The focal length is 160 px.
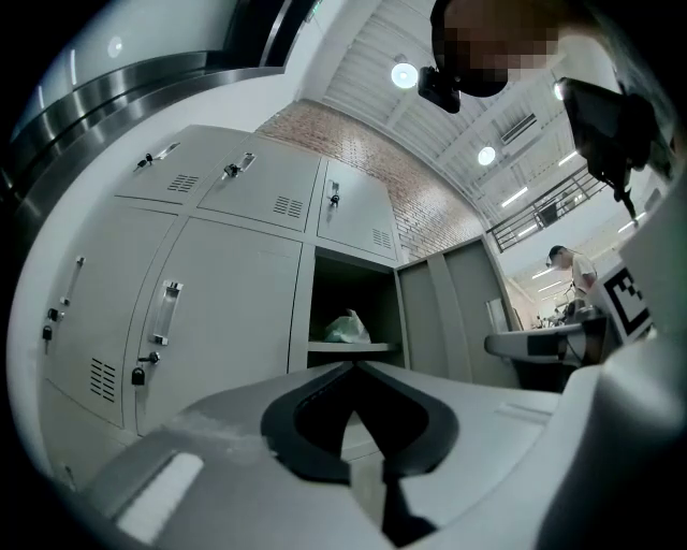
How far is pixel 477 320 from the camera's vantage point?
0.285 m

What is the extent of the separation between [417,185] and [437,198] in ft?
1.583

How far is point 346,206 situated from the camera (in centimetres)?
48.1

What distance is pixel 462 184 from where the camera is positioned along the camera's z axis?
144.30 inches

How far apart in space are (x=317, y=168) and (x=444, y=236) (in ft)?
5.745

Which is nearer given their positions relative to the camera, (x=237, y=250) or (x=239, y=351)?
(x=239, y=351)

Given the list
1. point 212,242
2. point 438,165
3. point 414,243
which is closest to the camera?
point 212,242

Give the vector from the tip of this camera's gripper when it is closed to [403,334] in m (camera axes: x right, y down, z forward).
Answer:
(0.134, 0.090, 0.272)

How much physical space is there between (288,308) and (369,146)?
2.568m

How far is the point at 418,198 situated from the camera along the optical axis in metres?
1.814

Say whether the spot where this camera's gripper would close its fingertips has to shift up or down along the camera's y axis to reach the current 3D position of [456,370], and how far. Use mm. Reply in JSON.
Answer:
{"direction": "down", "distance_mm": 140}

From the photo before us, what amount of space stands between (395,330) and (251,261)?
0.383 meters

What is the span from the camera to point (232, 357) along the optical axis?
210mm

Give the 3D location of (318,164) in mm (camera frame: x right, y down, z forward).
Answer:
(-102, -411, 518)

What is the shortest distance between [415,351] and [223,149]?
80.8 cm

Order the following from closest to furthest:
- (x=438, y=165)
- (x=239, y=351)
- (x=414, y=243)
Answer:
(x=239, y=351) < (x=414, y=243) < (x=438, y=165)

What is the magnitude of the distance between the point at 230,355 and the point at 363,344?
0.913 ft

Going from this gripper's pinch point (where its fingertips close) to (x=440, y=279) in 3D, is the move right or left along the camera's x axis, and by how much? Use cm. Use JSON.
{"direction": "right", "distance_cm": 22.1}

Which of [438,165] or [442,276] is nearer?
[442,276]

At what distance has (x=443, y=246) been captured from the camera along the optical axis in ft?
5.222

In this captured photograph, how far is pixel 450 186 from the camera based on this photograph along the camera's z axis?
3.264 metres

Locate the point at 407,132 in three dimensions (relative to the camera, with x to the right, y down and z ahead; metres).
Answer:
(1.396, -3.316, 2.843)

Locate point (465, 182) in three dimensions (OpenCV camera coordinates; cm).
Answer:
(340.4, -273.3, 362.5)

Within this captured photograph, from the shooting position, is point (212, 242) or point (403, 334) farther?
point (403, 334)

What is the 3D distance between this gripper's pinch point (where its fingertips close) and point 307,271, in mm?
251

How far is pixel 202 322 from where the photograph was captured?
207mm

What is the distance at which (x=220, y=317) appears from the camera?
0.225m
